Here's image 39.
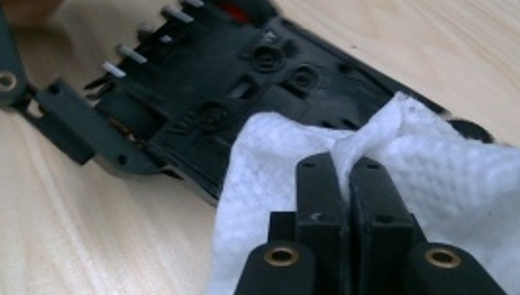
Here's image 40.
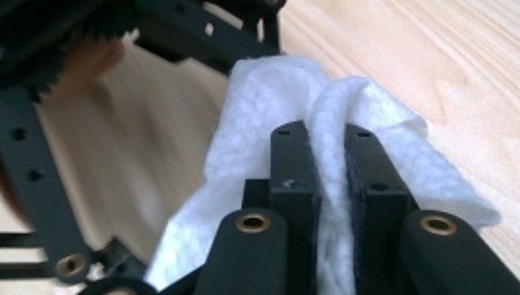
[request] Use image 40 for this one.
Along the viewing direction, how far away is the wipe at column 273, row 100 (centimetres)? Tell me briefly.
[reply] 8.9 centimetres, roughly.
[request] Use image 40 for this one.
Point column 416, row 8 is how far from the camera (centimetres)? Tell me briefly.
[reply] Close to 19.7 centimetres.
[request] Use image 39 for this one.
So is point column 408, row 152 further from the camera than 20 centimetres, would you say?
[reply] no
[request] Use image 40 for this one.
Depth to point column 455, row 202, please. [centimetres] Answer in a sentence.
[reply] Its depth is about 8.8 centimetres.
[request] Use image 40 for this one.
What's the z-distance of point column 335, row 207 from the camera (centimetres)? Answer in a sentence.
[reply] I'd estimate 7.9 centimetres.
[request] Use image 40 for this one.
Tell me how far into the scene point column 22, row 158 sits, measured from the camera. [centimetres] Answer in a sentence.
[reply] Point column 22, row 158 sits about 10.2 centimetres away.
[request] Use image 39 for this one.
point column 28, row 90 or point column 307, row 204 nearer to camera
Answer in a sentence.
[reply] Point column 307, row 204 is nearer the lens.
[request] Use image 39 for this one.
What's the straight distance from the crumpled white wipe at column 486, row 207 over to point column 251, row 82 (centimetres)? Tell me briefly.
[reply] Just about 7.8 centimetres.
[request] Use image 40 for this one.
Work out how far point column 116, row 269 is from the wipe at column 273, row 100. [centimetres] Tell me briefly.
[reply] Looks like 6.2 centimetres.
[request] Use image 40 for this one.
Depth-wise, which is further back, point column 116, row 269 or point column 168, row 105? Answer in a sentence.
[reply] Point column 168, row 105 is the more distant one.
